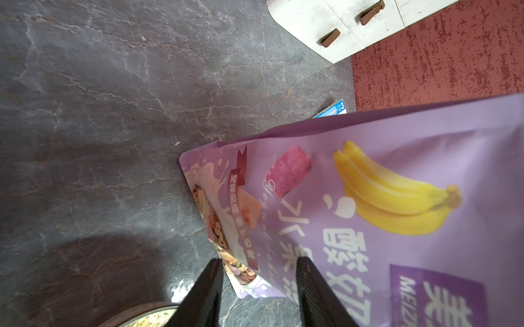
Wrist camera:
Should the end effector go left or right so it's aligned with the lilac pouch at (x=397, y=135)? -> Should be right.
